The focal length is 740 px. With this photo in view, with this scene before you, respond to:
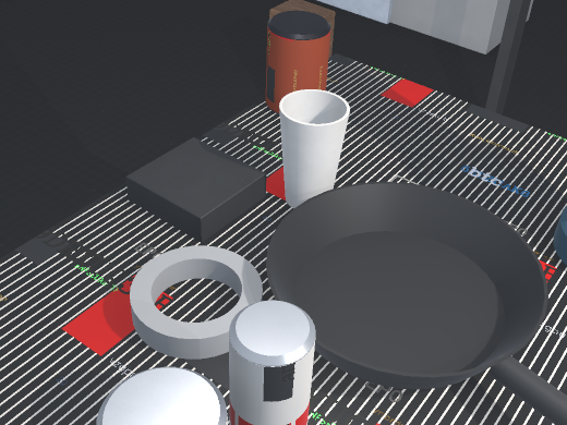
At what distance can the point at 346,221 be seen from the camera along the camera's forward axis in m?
0.72

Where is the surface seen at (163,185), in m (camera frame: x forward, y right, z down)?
(0.729, -0.118, -0.026)

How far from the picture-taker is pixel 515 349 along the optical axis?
56.2cm

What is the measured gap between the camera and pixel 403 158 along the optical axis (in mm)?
837

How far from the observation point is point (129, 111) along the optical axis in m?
2.42

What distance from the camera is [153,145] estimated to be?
2.27m

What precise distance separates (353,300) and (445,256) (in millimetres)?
111

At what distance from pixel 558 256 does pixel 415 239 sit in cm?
13.9

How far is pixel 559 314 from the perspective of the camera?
654 millimetres

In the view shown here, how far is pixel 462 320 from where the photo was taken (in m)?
0.64

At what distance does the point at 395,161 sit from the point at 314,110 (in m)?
0.14

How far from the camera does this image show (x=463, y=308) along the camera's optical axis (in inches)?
25.59

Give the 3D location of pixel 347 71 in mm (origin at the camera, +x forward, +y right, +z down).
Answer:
(996, 86, -191)

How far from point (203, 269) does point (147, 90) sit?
1.96 m
